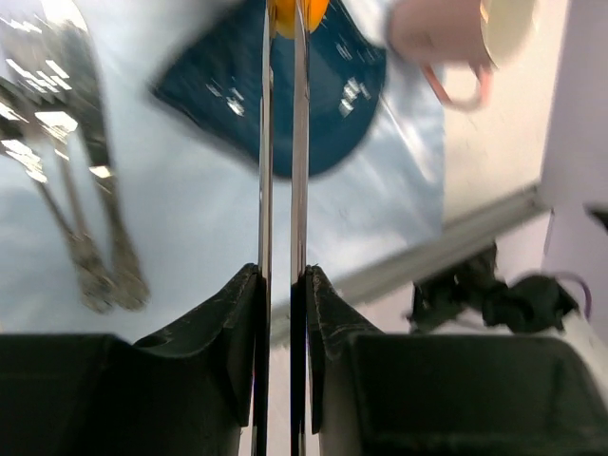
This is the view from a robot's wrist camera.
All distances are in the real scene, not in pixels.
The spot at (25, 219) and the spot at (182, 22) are 175 millimetres apart.
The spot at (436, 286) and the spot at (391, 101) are 291 millimetres apart.
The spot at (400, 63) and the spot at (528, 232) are 473 millimetres apart.
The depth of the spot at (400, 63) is 391 millimetres.
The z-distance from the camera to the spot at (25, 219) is 247 millimetres.
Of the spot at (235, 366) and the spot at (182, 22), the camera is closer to the spot at (235, 366).
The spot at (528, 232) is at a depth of 688 millimetres.
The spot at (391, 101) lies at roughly 399 millimetres from the camera.
